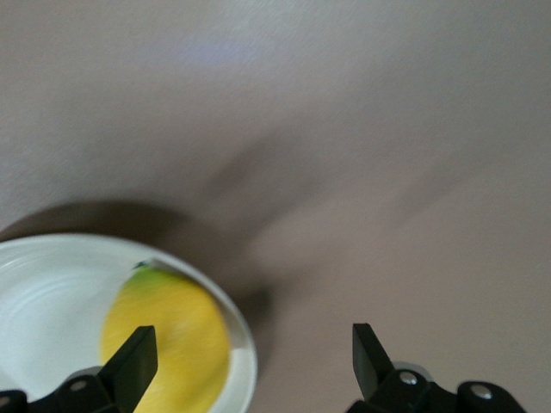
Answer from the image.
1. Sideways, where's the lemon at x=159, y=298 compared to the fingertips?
Estimate: 0.047 metres to the left.
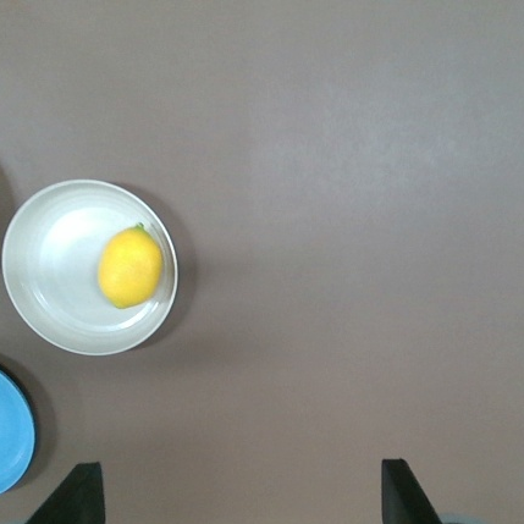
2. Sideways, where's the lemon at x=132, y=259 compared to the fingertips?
Estimate: 0.133 metres to the left.
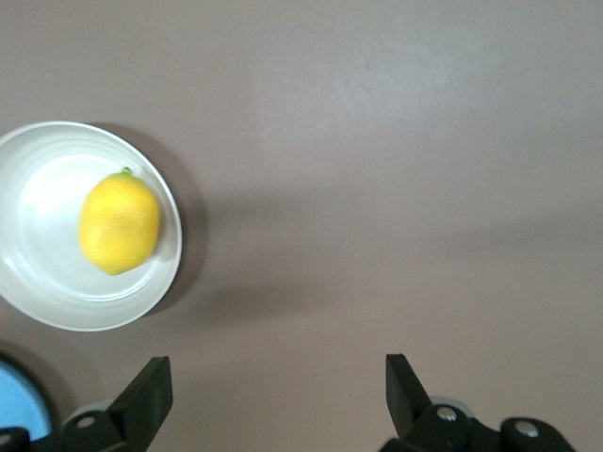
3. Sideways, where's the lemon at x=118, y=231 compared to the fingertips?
Estimate: 0.139 metres to the left.
